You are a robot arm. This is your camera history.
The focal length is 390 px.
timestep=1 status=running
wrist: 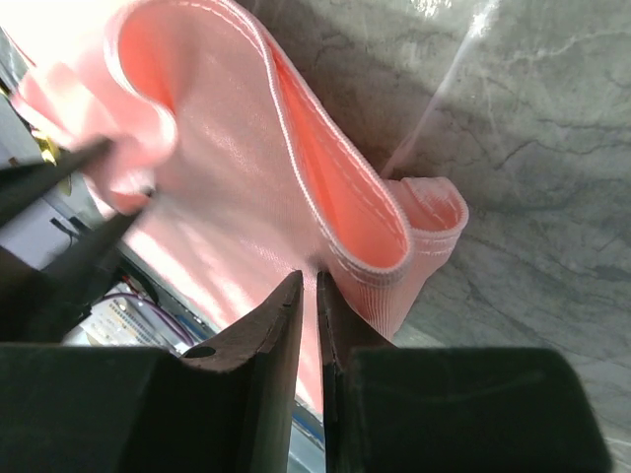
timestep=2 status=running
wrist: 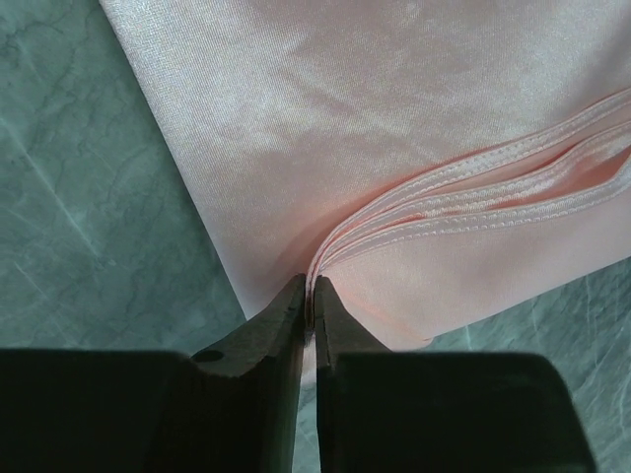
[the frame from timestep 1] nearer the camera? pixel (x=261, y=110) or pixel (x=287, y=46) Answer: pixel (x=287, y=46)
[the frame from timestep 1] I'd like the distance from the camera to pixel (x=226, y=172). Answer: about 15.0 cm
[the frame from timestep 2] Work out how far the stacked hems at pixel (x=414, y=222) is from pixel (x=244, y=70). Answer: about 8.8 cm
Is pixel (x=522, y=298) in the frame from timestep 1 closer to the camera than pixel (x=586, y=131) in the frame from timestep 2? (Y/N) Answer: Y
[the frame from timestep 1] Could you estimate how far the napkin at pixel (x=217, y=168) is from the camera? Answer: about 15.2 cm
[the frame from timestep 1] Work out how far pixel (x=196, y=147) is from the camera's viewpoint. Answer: about 15.2 cm
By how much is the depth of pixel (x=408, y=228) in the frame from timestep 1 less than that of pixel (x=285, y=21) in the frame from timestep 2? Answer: 3.1 cm
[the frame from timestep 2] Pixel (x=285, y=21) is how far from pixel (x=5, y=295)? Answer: about 13.5 cm
